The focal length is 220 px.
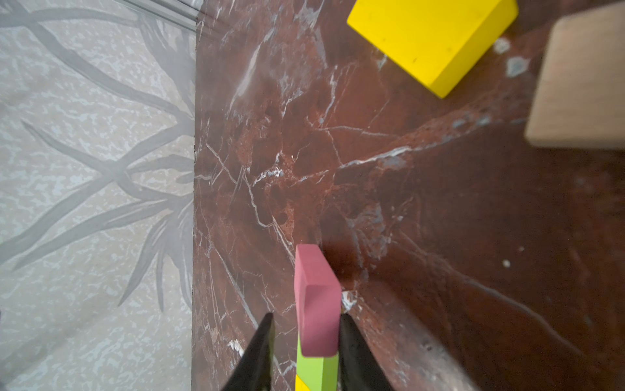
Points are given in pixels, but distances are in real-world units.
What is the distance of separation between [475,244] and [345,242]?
63 mm

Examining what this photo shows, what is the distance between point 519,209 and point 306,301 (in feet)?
0.264

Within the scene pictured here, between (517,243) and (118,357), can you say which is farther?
(118,357)

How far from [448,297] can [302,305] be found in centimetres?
5.9

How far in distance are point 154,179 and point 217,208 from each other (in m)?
0.208

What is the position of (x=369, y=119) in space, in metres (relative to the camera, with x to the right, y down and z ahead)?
(0.035, -0.039, 0.118)

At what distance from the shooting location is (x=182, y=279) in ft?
1.497

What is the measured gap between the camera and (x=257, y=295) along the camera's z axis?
215 millimetres

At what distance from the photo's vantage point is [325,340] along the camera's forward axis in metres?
0.089

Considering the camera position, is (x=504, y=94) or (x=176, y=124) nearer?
(x=504, y=94)

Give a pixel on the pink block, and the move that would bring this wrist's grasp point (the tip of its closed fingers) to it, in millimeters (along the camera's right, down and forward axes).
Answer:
(316,301), offset (4, -12, -8)

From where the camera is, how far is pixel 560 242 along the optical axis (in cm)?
6.6

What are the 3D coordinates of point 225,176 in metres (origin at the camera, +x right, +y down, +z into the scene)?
(-0.105, -0.025, 0.286)

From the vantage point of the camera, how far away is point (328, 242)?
0.462 feet

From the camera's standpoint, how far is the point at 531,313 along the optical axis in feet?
0.231

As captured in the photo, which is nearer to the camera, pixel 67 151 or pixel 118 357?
pixel 67 151

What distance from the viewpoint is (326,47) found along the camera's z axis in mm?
143

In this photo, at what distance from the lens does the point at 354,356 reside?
2.75 inches
